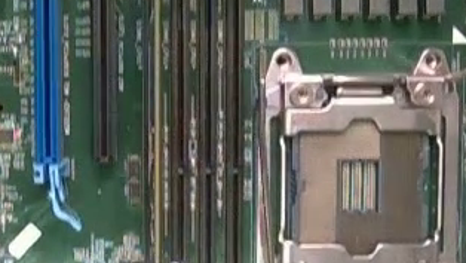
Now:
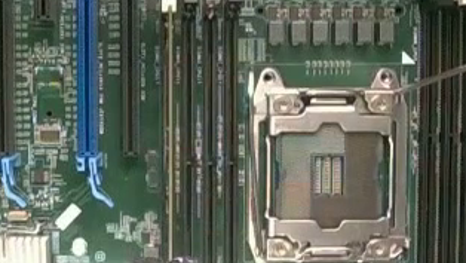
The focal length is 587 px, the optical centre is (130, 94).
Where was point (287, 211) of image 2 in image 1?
[306, 233]
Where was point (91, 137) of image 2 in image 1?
[53, 138]
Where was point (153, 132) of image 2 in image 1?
[134, 132]
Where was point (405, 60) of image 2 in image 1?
[457, 38]
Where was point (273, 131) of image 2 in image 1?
[289, 130]
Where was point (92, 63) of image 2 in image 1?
[55, 42]
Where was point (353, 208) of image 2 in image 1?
[392, 229]
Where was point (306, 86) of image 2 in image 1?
[331, 72]
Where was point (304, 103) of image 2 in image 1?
[329, 93]
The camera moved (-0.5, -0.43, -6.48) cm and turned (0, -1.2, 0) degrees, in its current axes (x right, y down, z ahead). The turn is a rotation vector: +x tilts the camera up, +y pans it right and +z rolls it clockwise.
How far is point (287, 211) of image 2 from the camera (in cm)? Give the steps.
Match in image 1: (306, 233)
Lens distortion: small
Without the rotation = (306, 233) rotated by (0, 1.2, 0) degrees = (319, 234)
Parallax in x = 319 − 287 = 32 px
Pixels from centre = 319 − 130 = 189 px
Depth = (focal length × move right − pixels from centre × move ahead) ÷ parallax = (587 × (-0.5) − 189 × (-6.48)) ÷ 32 = (-293.5 − (-1224.72)) ÷ 32 = 931.22 ÷ 32 = 29.1 cm
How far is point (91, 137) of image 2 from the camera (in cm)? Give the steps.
Match in image 1: (53, 138)
Lens distortion: small
Without the rotation = (53, 138) rotated by (0, 1.2, 0) degrees = (65, 138)
Parallax in x = 65 − 91 = -26 px
Pixels from centre = 65 − 130 = -65 px
Depth = (focal length × move right − pixels from centre × move ahead) ÷ parallax = (587 × (-0.5) − (-65) × (-6.48)) ÷ (-26) = (-293.5 − 421.2) ÷ (-26) = -714.7 ÷ (-26) = 27.5 cm
